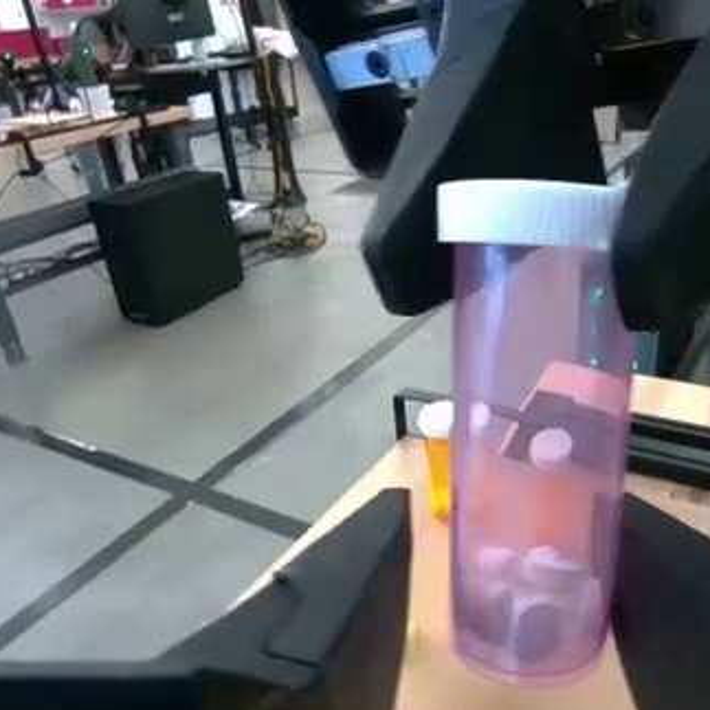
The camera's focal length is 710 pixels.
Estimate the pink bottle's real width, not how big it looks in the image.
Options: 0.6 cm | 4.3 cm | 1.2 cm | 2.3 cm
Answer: 2.3 cm
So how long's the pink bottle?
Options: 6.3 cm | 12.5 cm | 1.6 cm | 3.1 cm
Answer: 6.3 cm
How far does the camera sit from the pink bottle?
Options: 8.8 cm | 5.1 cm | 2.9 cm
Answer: 8.8 cm
